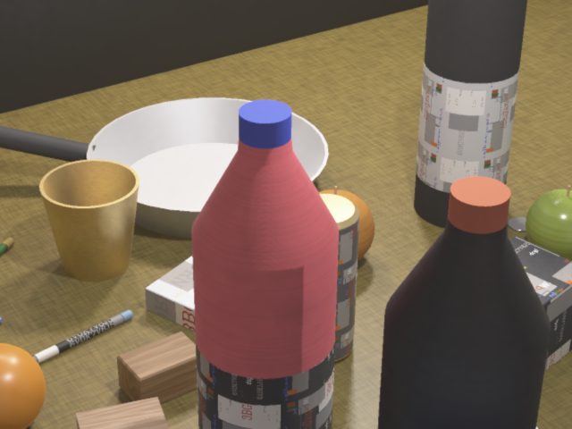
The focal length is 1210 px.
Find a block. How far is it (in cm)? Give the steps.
Pixel: (159, 369)
Opposite edges: (149, 344), (170, 398)
Size in the image = √((170 - 149)² + (398 - 344)²) = 58 px
Physical size ≈ 4.5 cm
Depth = focal length × physical size / size in the image = 1210 × 4.5 / 58 = 93.9 cm
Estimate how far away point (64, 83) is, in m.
1.403
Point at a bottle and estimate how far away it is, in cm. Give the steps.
Pixel: (264, 286)
Opposite edges: (193, 264), (337, 264)
Size in the image = 337 - 193 = 144 px
Physical size ≈ 8.5 cm
Depth = focal length × physical size / size in the image = 1210 × 8.5 / 144 = 71.4 cm
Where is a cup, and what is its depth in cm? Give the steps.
Pixel: (94, 229)
Opposite edges: (78, 279), (92, 159)
Size in the image = √((92 - 78)² + (279 - 159)²) = 121 px
Physical size ≈ 11.0 cm
Depth = focal length × physical size / size in the image = 1210 × 11.0 / 121 = 110.0 cm
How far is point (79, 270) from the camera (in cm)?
107.8
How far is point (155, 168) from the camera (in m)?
1.258
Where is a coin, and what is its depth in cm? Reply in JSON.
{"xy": [517, 224], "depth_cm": 117.2}
